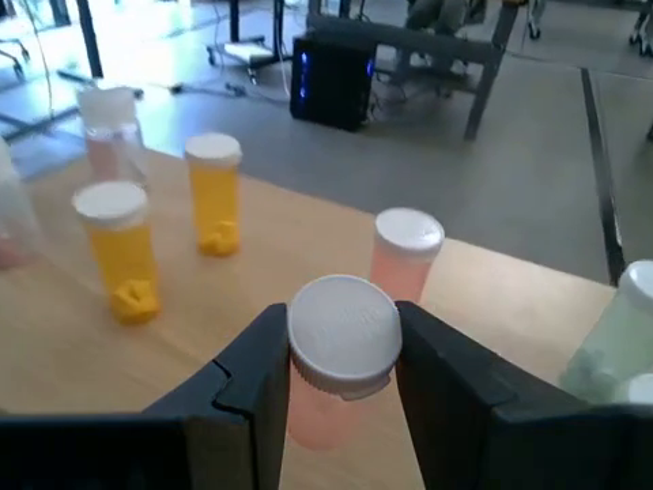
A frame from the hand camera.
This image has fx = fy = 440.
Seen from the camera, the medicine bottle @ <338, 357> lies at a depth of 0.09 m.
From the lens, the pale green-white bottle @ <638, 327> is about 0.16 m away.
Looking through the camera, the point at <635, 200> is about 2.38 m away.
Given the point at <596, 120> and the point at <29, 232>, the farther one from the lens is the point at <596, 120>.
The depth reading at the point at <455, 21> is 2.65 m.
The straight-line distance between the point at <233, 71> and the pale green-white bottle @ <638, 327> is 3.59 m.
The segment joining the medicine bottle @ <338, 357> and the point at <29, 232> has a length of 0.20 m.
